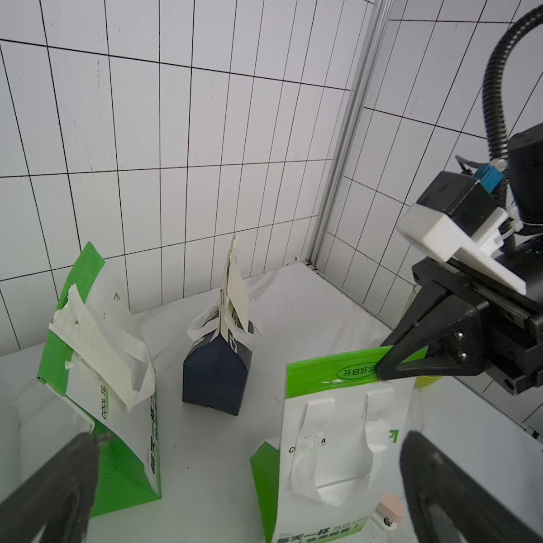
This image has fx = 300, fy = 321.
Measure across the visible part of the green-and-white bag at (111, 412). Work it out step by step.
True size ≈ 28.4 cm
Opposite edges: (63, 286), (146, 502)
Size in pixels = sqrt((146 - 63)^2 + (502 - 286)^2) = 231 px
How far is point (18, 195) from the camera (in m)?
0.471
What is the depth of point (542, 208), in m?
0.220
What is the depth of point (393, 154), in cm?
74.2
